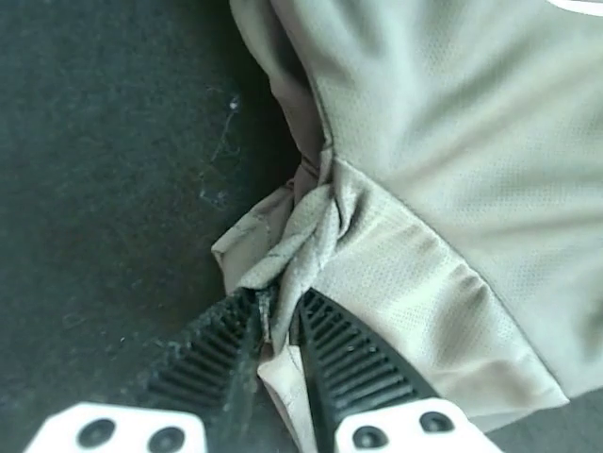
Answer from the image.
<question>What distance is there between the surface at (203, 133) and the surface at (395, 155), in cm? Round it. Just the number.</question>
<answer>7</answer>
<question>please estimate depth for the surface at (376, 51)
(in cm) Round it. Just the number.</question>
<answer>13</answer>
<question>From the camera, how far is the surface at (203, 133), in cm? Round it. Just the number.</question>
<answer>15</answer>
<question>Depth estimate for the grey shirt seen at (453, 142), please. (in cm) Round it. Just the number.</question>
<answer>14</answer>
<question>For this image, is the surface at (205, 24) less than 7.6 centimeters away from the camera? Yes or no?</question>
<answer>no</answer>
